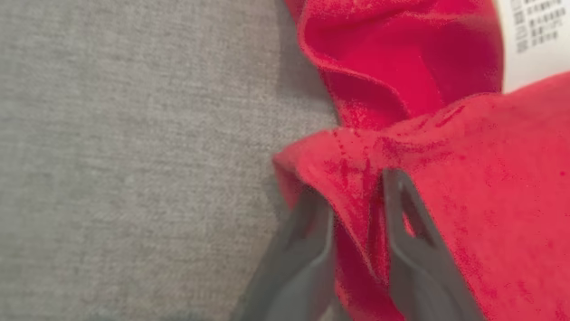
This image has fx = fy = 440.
the surface at (548, 235) camera depth: 0.123 m
depth to the surface at (554, 124): 0.127 m
the surface at (547, 259) depth from viewpoint: 0.121 m
the surface at (147, 186) distance from viewpoint: 0.109 m
the surface at (341, 32) range from camera: 0.113 m
depth at the surface at (328, 184): 0.097 m
the surface at (548, 235) to the surface at (478, 108) straight line: 0.050 m
